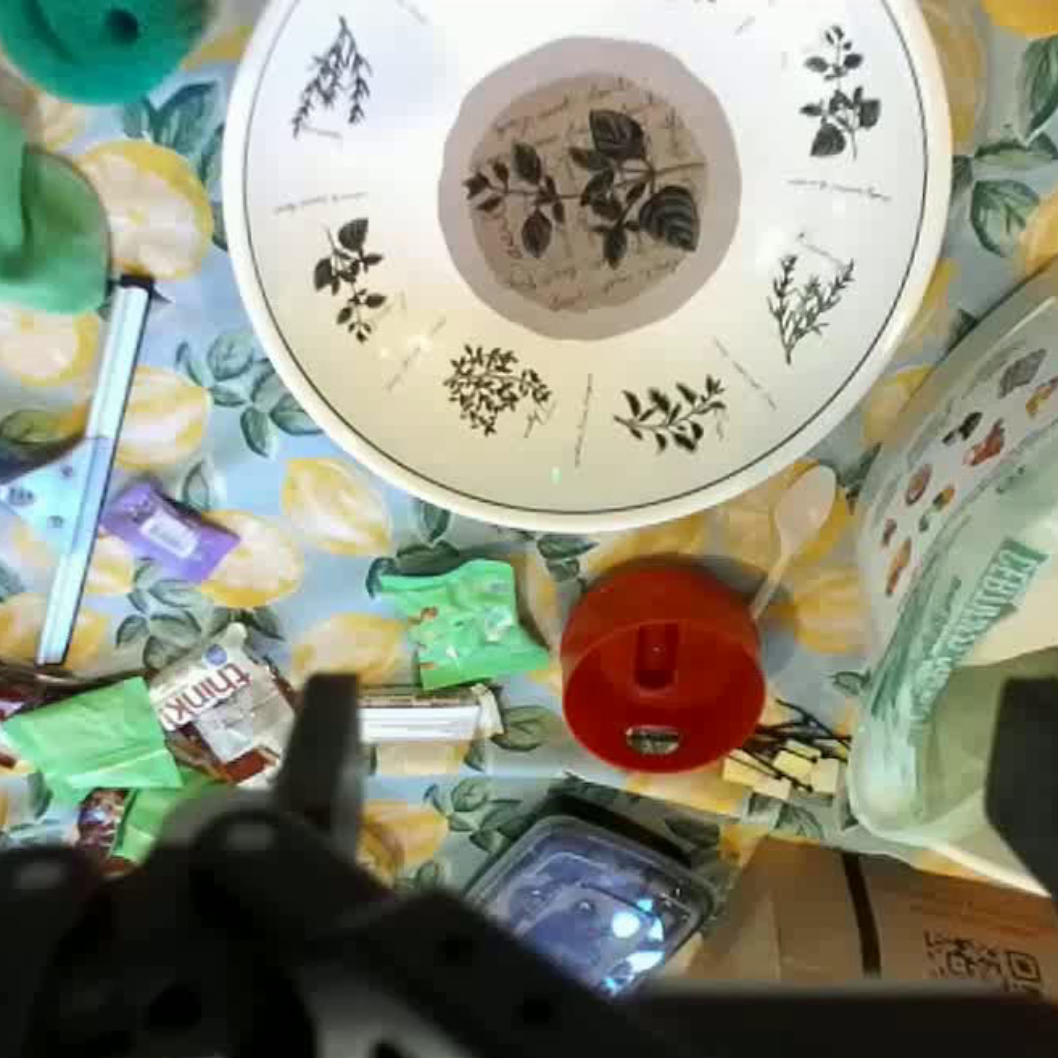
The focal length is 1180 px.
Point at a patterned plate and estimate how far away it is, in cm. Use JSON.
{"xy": [393, 372], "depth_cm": 64.7}
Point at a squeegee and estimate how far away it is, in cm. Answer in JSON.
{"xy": [97, 467], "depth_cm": 73.0}
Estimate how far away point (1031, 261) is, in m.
0.611
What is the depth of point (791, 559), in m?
0.721
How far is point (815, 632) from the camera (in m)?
0.739
